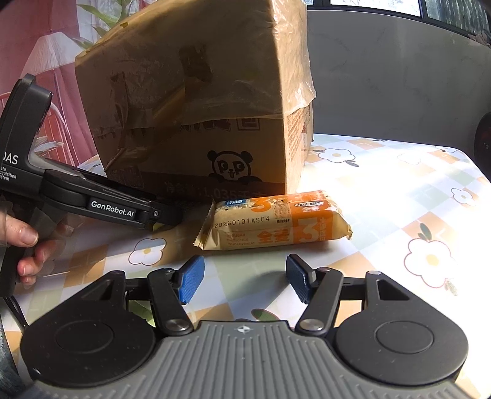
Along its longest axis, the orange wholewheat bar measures 117 mm.
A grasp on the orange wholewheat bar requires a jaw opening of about 43 mm.
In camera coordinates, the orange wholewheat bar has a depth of 176 mm.
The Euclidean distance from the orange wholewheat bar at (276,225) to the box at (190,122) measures 116 mm.
